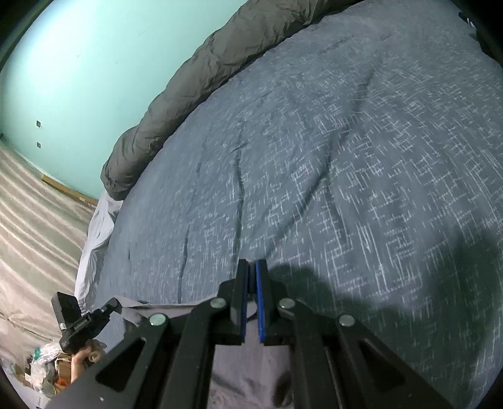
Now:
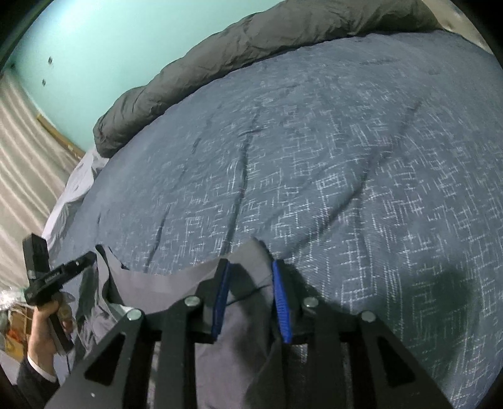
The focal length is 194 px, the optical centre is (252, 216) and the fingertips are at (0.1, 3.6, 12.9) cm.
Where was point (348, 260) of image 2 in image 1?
[324, 227]
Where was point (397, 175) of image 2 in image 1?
[356, 148]
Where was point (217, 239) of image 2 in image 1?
[229, 239]
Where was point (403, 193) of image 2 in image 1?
[363, 162]
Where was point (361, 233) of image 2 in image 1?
[333, 204]
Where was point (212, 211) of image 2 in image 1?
[222, 220]
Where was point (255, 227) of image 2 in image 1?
[254, 223]
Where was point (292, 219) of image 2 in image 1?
[278, 209]
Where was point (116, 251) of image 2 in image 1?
[152, 275]
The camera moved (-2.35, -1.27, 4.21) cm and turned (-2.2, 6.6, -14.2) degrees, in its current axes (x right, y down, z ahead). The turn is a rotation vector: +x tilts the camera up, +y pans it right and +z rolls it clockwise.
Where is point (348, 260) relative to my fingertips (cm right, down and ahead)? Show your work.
Match in image 1: (324, 227)
Lens distortion: too large to triangulate
Depth ≈ 11.0 cm
Right of the camera ≈ 6.1 cm
Down from the camera ≈ 2.8 cm
Offset = (right, down, depth) − fingertips = (6.1, 2.8, 11.0) − (0.1, 3.6, 12.9) = (6.0, -0.8, -1.9) cm
Would closing now pinch that exact spot? no
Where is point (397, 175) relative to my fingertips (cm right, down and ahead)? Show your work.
Match in image 1: (356, 148)
Lens distortion: too large to triangulate
Depth ≈ 11.9 cm
Right of the camera ≈ 11.5 cm
Down from the camera ≈ -3.3 cm
Offset = (right, down, depth) − fingertips = (11.5, -3.3, 11.9) − (0.1, 3.6, 12.9) = (11.4, -6.9, -1.0) cm
Would closing now pinch that exact spot? no
